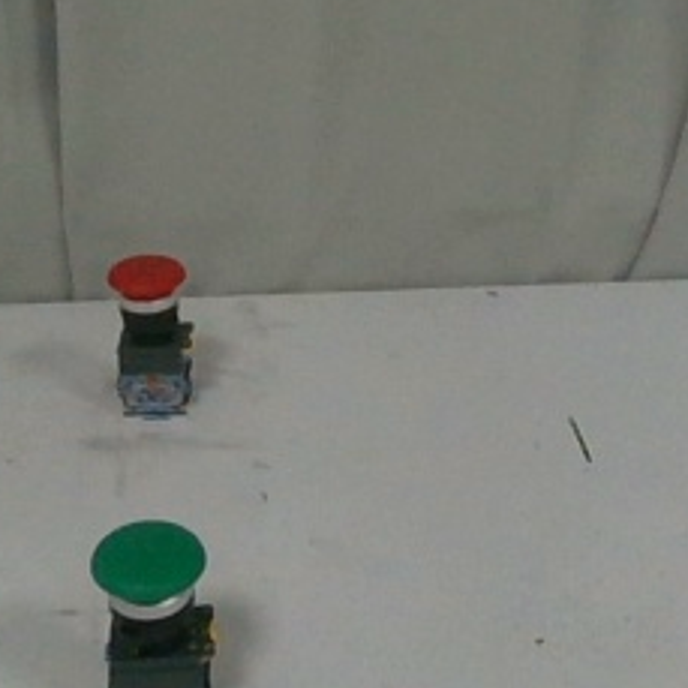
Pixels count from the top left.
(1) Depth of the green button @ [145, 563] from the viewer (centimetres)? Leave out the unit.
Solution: 40.4
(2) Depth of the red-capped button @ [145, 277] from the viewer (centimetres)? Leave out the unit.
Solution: 58.4
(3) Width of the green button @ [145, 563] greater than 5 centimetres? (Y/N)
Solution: N.
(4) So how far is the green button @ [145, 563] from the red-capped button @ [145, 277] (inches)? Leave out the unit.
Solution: 8.3
